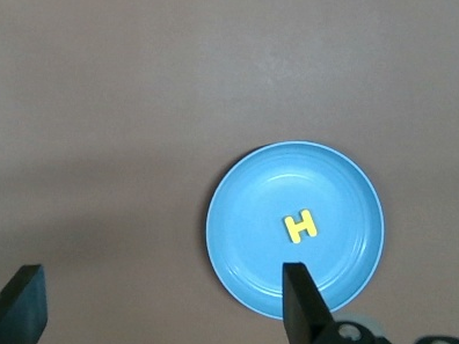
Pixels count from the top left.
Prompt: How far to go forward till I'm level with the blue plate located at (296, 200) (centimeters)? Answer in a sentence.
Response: Measured along the approach axis, the fingertips are short of the blue plate located at (296, 200) by 33.8 centimeters.

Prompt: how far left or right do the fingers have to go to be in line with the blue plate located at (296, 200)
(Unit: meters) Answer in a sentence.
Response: The lateral move that lines the hand up with the blue plate located at (296, 200) is 0.131 meters right.

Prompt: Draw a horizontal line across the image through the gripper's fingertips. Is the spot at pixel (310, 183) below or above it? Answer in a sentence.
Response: In the image, the spot at pixel (310, 183) is above the gripper's fingertips.

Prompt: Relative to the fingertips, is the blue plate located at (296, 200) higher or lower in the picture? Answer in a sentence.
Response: In the picture, the blue plate located at (296, 200) appears higher than the fingertips.

